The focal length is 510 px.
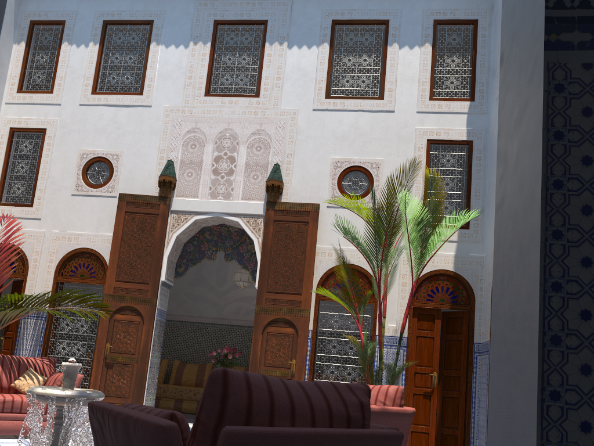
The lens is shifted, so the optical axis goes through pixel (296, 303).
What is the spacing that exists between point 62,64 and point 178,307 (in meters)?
3.56

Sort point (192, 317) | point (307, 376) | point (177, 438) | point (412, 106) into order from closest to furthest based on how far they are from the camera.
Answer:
point (177, 438), point (307, 376), point (412, 106), point (192, 317)

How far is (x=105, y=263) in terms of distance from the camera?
5627 millimetres

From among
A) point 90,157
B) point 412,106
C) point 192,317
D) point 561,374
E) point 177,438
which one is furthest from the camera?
point 192,317

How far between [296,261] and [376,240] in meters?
1.31

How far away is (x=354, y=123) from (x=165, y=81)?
2269 millimetres

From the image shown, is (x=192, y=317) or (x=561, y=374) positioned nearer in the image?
(x=561, y=374)

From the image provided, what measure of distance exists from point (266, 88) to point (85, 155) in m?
2.22

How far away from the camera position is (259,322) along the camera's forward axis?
17.2 feet

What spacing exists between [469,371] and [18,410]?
4.07 meters

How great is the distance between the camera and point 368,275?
525cm

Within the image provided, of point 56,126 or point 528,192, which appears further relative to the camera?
point 56,126

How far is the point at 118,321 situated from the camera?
5407 millimetres

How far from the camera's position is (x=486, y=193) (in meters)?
5.25

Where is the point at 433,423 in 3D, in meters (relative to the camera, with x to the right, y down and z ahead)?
(1.34, 1.17, 4.97)

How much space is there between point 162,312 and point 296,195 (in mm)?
1947

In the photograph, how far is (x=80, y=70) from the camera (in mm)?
6069

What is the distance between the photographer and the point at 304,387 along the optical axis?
4.58 ft

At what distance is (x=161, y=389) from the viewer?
22.9ft

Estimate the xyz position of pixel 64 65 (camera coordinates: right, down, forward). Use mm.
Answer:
(-2796, -2847, 6100)

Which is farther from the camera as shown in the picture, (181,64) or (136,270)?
(181,64)

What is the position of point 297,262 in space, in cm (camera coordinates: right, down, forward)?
(0, -42, 530)

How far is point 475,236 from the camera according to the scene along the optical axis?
5.18m
